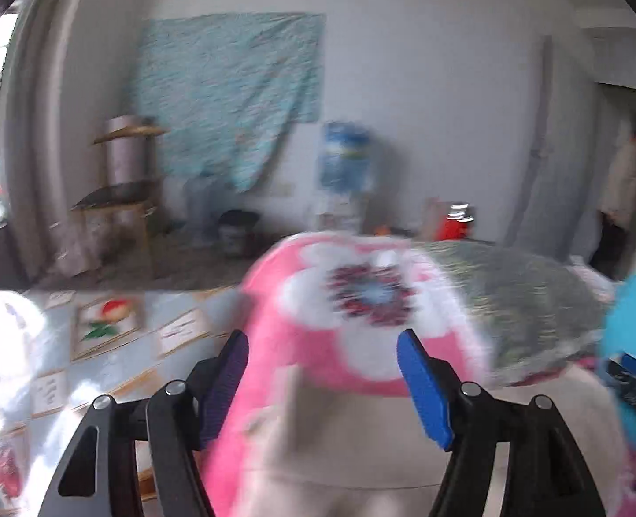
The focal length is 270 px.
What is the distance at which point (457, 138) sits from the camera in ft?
4.490

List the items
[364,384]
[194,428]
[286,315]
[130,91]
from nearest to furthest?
1. [194,428]
2. [364,384]
3. [286,315]
4. [130,91]

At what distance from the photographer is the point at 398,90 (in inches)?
50.14

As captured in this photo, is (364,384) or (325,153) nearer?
(364,384)

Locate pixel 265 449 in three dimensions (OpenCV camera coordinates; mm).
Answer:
(-31, 111, 127)

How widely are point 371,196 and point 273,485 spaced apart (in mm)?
1561

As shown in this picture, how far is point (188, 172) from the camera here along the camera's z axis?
1.478 meters

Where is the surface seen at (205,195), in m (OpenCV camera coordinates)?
(-0.625, -0.353, 1.392)

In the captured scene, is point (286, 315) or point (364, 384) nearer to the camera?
point (364, 384)

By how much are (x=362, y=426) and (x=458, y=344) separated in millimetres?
181

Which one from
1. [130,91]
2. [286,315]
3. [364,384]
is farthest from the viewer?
[130,91]

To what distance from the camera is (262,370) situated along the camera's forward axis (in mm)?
229

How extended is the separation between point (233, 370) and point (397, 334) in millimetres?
237

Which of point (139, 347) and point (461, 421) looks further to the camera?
point (139, 347)

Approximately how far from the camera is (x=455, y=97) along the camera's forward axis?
4.142 ft

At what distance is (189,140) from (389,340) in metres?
1.618

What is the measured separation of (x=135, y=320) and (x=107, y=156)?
1459 mm

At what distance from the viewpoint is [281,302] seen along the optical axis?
0.301 meters

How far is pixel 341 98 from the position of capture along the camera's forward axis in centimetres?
131.1

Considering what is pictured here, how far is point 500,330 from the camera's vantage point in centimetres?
25.6

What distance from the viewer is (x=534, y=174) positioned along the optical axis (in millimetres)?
1391

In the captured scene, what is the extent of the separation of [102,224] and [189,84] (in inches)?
37.95

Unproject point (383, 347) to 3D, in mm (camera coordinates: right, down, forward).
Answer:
(69, 92, 267)
